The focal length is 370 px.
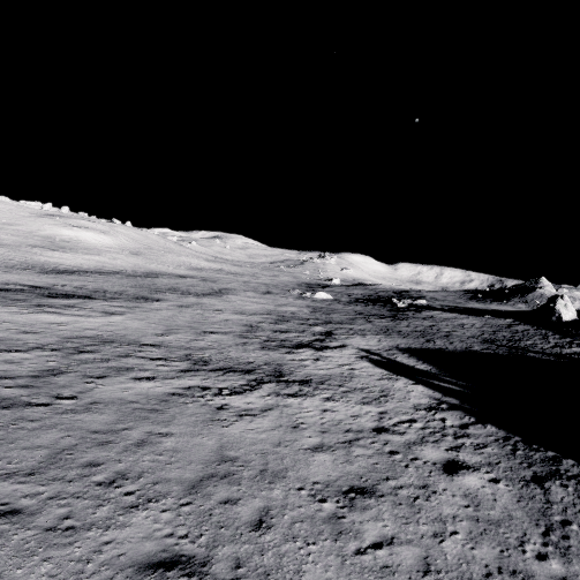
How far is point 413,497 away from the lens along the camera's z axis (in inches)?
478

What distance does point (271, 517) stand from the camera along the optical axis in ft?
33.2

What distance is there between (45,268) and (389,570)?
53.0 metres

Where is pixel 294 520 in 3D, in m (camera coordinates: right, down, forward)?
(0.09, 6.04, 10.16)

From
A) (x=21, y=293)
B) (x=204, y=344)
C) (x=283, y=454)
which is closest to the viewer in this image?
(x=283, y=454)

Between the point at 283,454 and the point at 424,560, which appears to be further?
the point at 283,454

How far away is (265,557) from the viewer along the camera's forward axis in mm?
8797

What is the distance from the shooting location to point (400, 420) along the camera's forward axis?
18.0 meters

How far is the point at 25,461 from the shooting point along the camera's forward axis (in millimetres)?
10281

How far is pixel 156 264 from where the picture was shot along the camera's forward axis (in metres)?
76.5

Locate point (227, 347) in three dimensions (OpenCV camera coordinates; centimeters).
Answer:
(-433, 394, 2544)

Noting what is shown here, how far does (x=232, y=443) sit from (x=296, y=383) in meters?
7.85

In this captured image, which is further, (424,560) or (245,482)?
(245,482)

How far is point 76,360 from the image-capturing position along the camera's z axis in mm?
18212

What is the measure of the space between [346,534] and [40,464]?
8.50 metres

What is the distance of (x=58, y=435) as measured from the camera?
1179 cm

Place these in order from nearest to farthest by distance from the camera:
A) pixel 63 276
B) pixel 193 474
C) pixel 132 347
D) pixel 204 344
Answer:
pixel 193 474 < pixel 132 347 < pixel 204 344 < pixel 63 276

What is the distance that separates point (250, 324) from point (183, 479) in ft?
78.2

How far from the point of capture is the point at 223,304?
4318 cm

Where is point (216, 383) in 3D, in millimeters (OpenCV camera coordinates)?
(-3729, 4648, 18623)

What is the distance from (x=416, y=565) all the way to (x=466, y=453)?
745cm

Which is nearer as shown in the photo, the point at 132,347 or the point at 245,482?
the point at 245,482

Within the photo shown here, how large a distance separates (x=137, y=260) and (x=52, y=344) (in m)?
59.7
